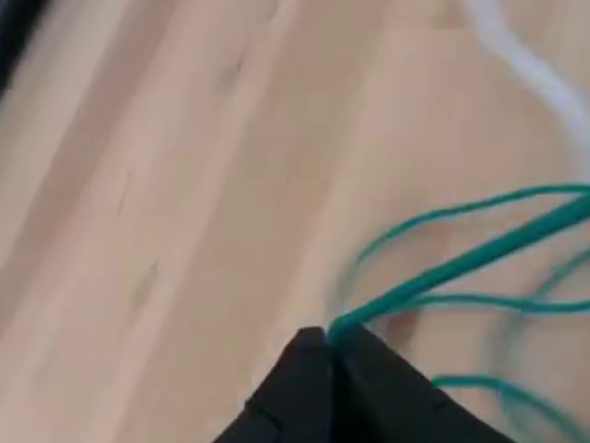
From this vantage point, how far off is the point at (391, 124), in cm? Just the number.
21.2
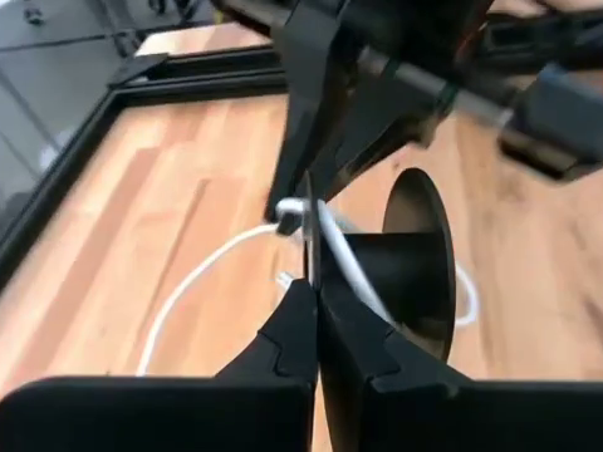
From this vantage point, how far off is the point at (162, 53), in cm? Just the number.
48.6
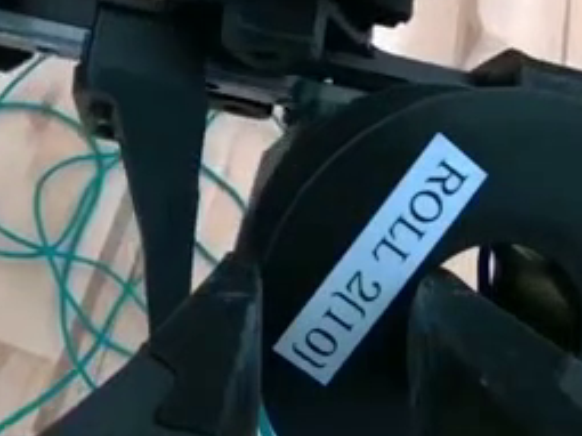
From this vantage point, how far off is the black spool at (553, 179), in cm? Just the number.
11.1
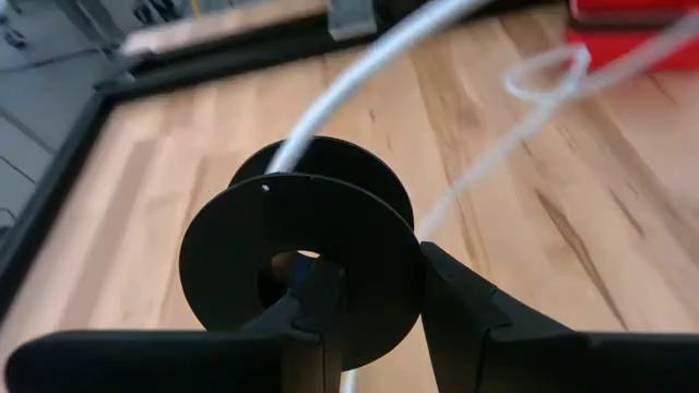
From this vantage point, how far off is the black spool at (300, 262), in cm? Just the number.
10.3
